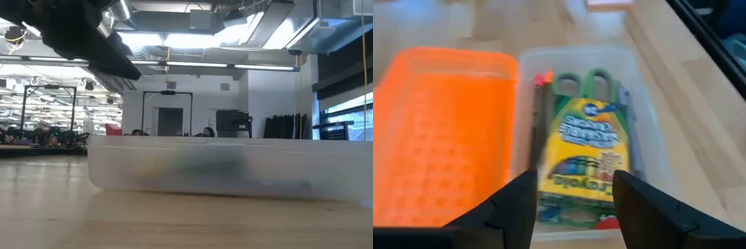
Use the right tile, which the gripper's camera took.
Operator: Could you estimate how far the yellow-green crayon box @ (584, 155) is from the camera in inches? Tell me briefly.
Robot: Somewhere near 8 in.
Operator: Please say if the yellow-green crayon box @ (584, 155) is on the left or right of the tool. Answer in a sentence.
Robot: For the yellow-green crayon box @ (584, 155), it's right.
